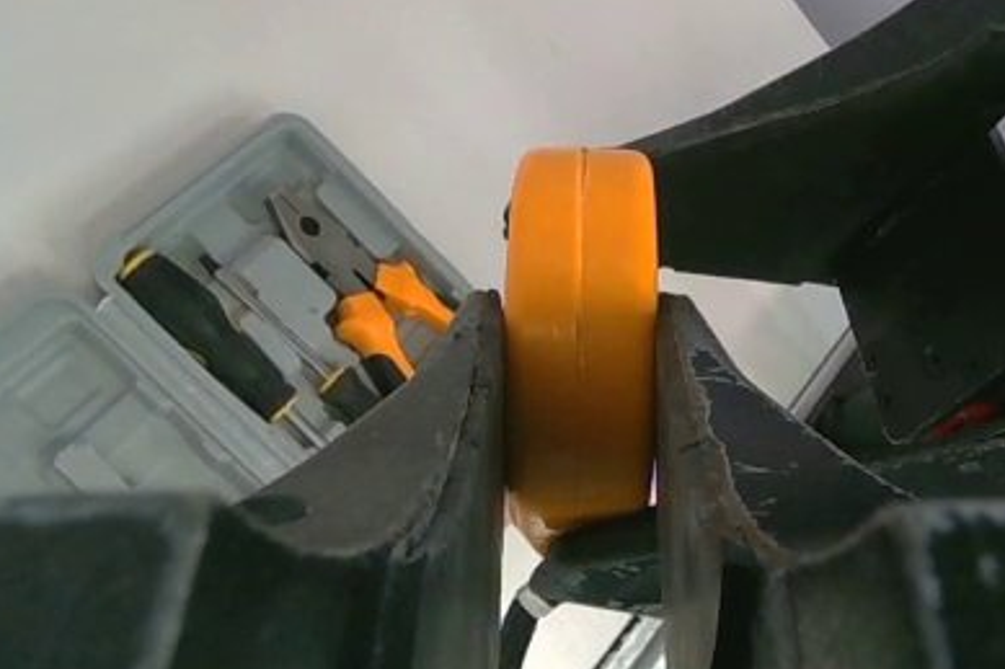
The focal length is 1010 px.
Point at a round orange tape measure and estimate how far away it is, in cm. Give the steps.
Pixel: (582, 259)
Edges: (581, 151), (581, 523)
Span in pixels = 523 - 151 = 372 px
True span ≈ 5.3 cm
Depth = focal length * true span / span in pixels = 1010 * 5.3 / 372 = 14.4 cm
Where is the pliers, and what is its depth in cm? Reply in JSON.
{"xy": [375, 288], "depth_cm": 45.1}
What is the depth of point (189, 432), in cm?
38.4
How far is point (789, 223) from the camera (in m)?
0.200
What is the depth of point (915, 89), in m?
0.175
